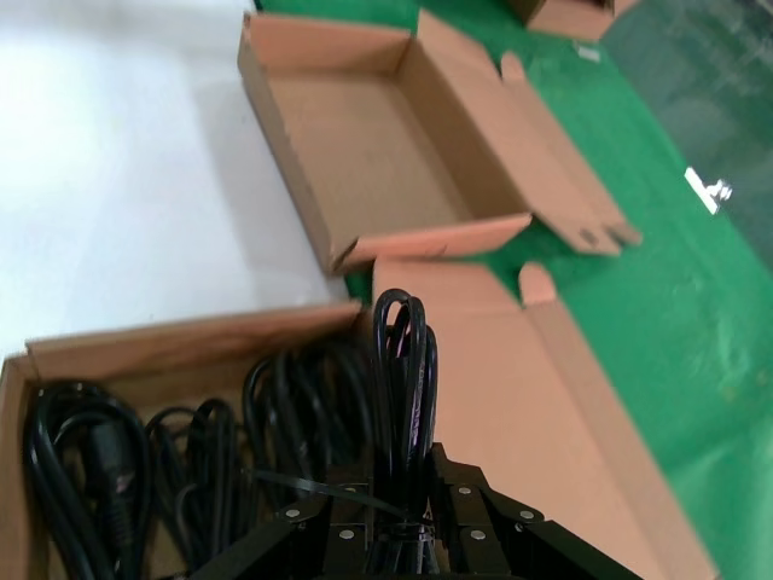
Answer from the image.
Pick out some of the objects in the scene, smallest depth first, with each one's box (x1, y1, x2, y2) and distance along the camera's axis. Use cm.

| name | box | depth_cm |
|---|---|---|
| open brown cardboard box | [0, 261, 716, 580] | 35.9 |
| open brown cardboard box | [238, 12, 640, 272] | 46.2 |

